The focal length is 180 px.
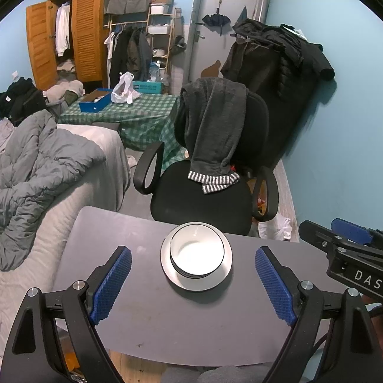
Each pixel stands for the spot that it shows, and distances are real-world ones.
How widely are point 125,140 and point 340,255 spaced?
167.5 centimetres

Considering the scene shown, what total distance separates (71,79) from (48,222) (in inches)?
80.77

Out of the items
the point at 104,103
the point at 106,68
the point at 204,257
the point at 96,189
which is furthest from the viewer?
the point at 106,68

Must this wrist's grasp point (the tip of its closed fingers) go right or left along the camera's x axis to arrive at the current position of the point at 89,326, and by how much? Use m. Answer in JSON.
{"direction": "left", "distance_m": 0.047}

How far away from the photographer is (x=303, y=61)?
1.849ft

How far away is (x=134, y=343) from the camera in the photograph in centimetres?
30.1

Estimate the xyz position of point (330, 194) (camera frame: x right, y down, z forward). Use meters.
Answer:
(0.626, 0.010, 0.636)

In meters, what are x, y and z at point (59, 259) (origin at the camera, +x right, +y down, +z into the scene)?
(-0.610, 0.303, 0.623)

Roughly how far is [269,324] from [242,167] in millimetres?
860

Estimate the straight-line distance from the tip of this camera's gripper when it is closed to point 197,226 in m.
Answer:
0.25

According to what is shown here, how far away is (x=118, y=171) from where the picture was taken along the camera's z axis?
1180mm

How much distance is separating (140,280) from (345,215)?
2.517 feet

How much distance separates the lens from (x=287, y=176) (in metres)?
1.06

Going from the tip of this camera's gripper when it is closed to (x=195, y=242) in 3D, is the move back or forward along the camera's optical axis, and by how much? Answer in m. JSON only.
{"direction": "forward", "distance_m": 0.227}

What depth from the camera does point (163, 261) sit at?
0.39 metres

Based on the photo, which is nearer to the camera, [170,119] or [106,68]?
[170,119]

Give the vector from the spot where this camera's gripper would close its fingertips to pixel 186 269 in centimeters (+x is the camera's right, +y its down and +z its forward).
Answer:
(-1.0, 10.7, 18.8)

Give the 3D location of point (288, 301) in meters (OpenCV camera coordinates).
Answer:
(0.052, 0.058, 0.073)

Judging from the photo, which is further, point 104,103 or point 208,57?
point 208,57

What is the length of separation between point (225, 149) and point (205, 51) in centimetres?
225.7

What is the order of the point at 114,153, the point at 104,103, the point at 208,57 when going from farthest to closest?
1. the point at 208,57
2. the point at 104,103
3. the point at 114,153

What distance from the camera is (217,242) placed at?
1.185ft

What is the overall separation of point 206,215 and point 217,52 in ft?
8.47

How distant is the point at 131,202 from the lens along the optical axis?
130.0 cm

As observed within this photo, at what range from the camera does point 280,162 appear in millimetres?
1187

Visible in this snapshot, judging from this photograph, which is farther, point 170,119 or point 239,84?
point 170,119

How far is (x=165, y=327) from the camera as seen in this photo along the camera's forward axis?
33.9cm
